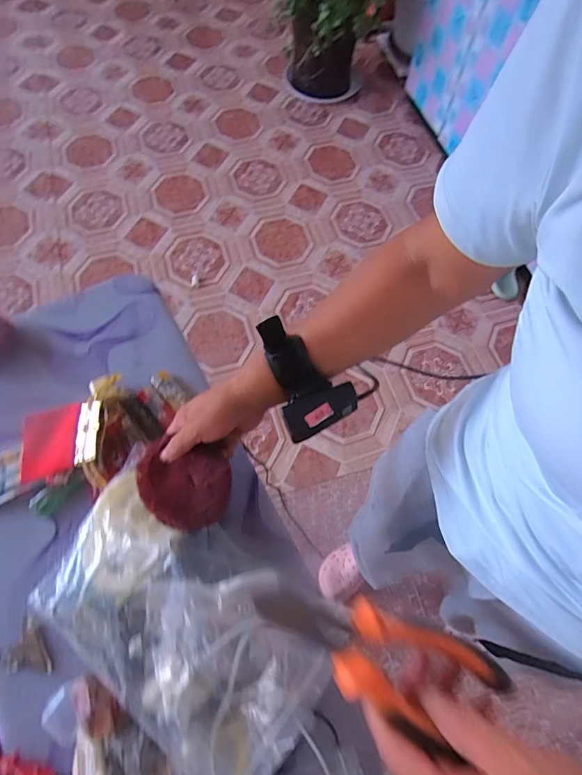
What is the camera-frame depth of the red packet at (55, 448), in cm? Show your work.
Opposite edges: (99, 401), (21, 484)
Actual size across the view ≈ 12.0 cm
Size in pixels = sqrt((99 - 21)^2 + (484 - 401)^2) = 114 px
Focal length ≈ 430 px
Distance = focal length * actual size / size in pixels = 430 * 12.0 / 114 = 45.3 cm
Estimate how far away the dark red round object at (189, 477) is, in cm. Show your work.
Opposite edges: (167, 434), (167, 525)
Actual size across the view ≈ 8.5 cm
Size in pixels = 525 - 434 = 91 px
Distance = focal length * actual size / size in pixels = 430 * 8.5 / 91 = 40.2 cm
